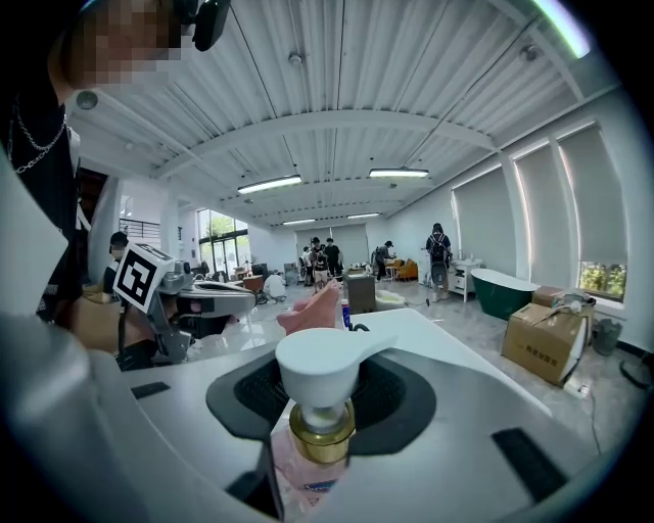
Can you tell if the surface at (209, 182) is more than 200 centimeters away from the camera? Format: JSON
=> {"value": true}
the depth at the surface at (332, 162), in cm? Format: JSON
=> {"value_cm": 255.0}
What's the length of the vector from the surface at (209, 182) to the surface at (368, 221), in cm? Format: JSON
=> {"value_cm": 492.7}
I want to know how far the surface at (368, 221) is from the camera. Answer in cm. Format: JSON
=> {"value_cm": 539.9}
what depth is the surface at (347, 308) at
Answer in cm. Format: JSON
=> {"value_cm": 128.0}
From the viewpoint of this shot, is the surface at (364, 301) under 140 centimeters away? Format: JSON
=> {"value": false}
